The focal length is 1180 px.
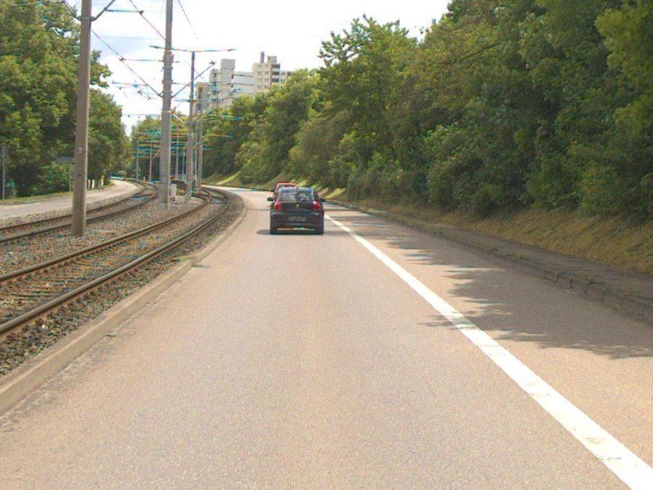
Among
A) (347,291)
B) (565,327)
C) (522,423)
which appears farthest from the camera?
(347,291)

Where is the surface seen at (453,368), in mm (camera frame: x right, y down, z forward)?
(1097, 1012, 10187)

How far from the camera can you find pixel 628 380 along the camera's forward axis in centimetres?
968

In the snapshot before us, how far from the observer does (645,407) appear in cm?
842

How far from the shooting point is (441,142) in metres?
47.1

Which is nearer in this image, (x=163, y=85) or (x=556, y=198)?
(x=556, y=198)

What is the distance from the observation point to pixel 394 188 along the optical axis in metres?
64.6

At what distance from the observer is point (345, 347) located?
1143cm

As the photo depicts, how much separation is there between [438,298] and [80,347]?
7.18m

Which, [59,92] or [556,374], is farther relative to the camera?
[59,92]

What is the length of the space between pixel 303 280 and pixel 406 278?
183cm

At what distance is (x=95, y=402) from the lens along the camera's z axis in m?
8.34

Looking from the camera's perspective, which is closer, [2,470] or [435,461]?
[2,470]

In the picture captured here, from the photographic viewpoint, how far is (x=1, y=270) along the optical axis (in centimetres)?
2053

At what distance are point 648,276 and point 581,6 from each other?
1040 cm

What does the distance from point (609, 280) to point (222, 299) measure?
5882mm

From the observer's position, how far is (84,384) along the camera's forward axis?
9.17 m

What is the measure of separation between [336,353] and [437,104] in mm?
36055

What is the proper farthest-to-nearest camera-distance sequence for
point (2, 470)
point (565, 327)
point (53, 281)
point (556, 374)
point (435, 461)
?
point (53, 281) → point (565, 327) → point (556, 374) → point (435, 461) → point (2, 470)

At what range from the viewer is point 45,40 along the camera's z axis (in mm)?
78090

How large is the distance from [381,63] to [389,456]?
6378 cm

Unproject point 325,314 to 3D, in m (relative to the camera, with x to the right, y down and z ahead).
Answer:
(-0.02, 0.81, 14.49)

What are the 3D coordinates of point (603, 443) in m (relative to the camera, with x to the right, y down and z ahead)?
(1.69, 1.15, 7.22)
